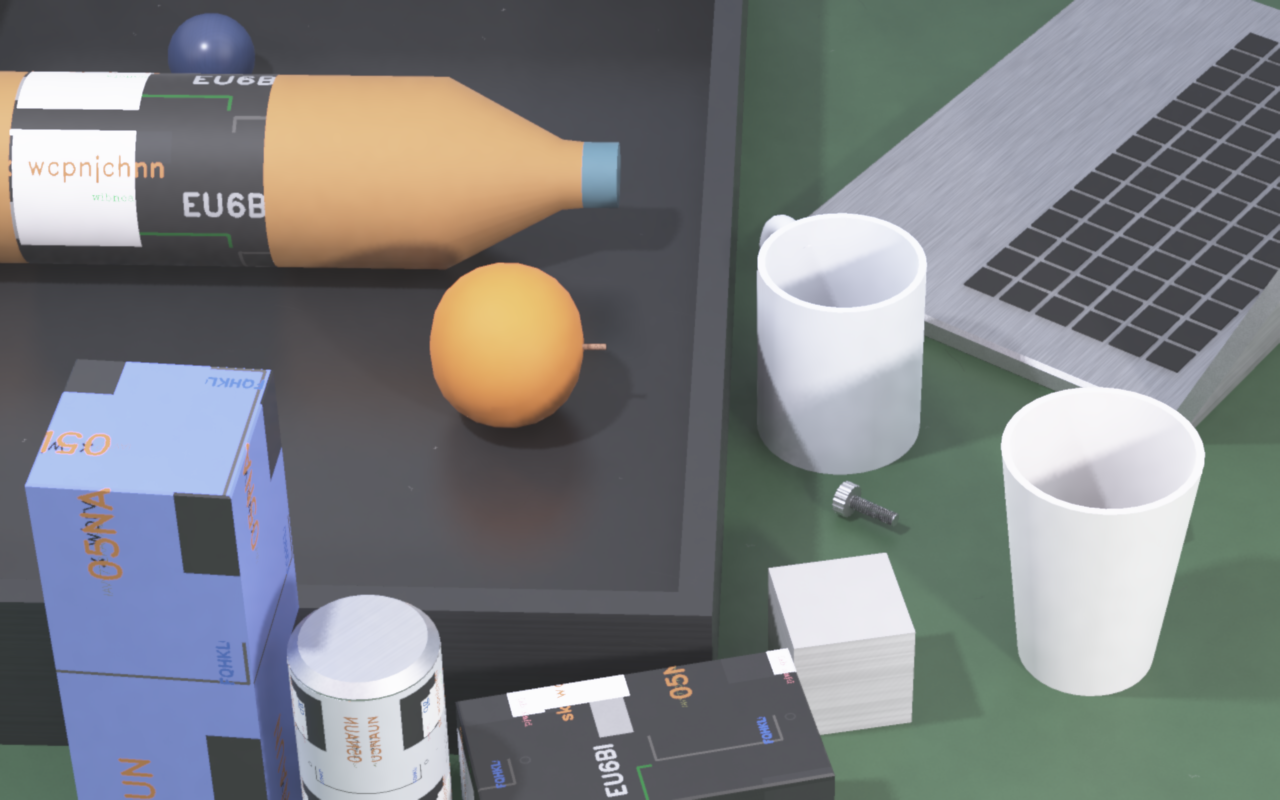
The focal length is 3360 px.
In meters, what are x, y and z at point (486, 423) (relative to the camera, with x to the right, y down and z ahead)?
(-0.066, 0.010, 1.441)

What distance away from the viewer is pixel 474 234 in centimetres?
151.5

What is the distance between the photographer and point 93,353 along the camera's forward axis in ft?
4.95

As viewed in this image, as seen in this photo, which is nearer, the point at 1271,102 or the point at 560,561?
the point at 560,561

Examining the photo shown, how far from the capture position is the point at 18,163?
1502mm

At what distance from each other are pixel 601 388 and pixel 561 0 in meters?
0.33

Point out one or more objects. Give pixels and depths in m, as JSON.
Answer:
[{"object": "ball", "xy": [211, 47], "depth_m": 1.640}, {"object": "box", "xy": [169, 581], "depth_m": 1.145}]

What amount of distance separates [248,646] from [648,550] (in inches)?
10.76

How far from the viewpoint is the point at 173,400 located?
3.804ft

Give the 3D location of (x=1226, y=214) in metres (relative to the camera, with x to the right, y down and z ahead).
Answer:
(0.272, -0.086, 1.559)

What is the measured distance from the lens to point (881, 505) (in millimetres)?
1419

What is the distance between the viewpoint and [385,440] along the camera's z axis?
1.45m

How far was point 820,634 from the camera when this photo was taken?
128.5 cm

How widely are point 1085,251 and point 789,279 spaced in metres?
0.17

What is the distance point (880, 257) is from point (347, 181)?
0.796 ft

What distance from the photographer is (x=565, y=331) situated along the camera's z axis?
1.43m

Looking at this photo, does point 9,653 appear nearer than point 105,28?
Yes

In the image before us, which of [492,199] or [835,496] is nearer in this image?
[835,496]
